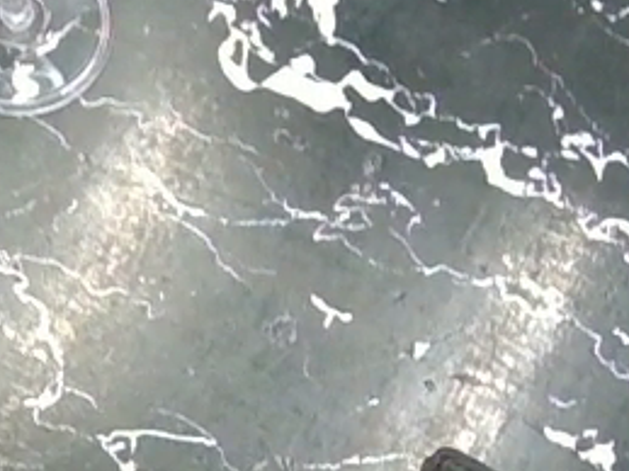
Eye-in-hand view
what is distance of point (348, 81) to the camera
About 406 millimetres.
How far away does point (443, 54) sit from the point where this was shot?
About 414 millimetres.
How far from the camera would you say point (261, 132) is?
About 397 millimetres.
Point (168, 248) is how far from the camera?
About 383 millimetres.
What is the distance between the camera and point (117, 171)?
About 386 millimetres.
